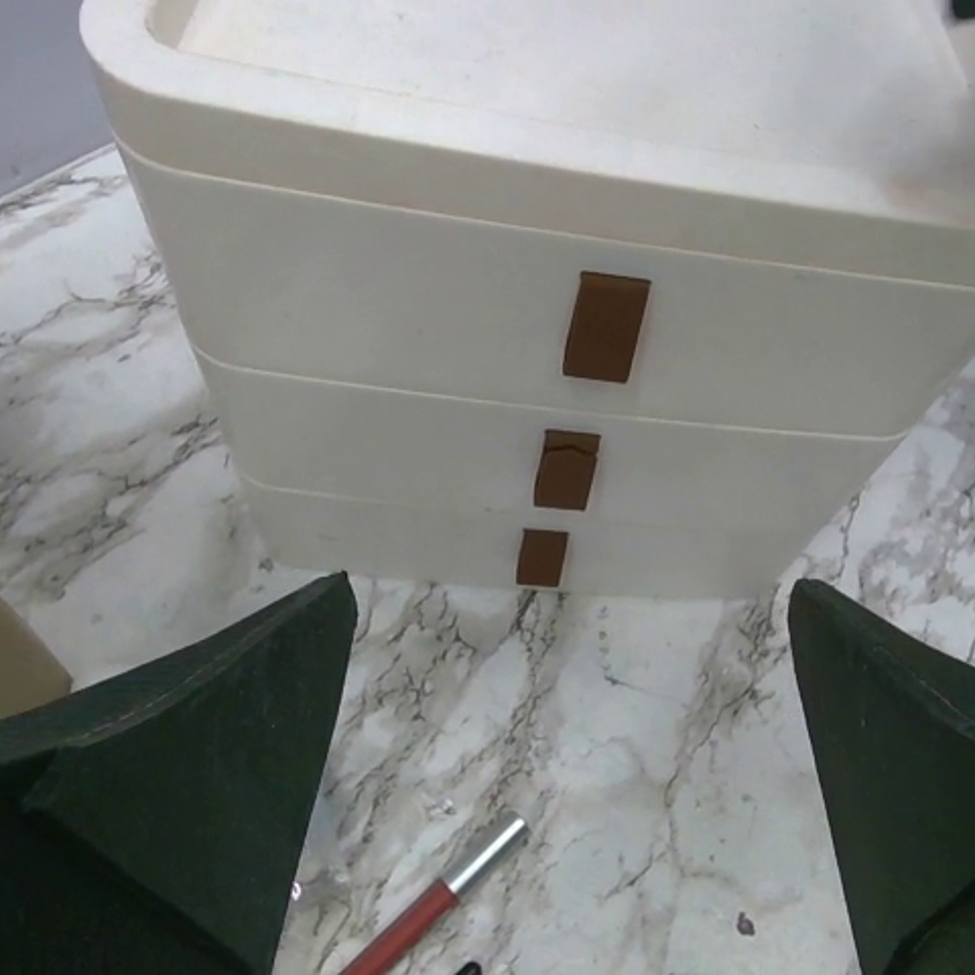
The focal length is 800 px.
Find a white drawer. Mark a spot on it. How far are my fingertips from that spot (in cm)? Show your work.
Where the fingertips would meet: pixel (569, 598), depth ≈ 14.9 cm
White drawer: pixel (303, 435), depth ≈ 29.2 cm
Ahead = object depth - fingertip depth = 29.2 - 14.9 = 14.3 cm
Right of the fingertips ≈ -10.4 cm
Down from the fingertips ≈ -4.1 cm
Total distance = √(ahead² + right² + down²) = √(14.3² + (-10.4)² + (-4.1)²) = 18.2 cm
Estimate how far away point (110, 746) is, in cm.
7.7
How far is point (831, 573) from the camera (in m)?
0.448
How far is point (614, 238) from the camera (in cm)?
21.7
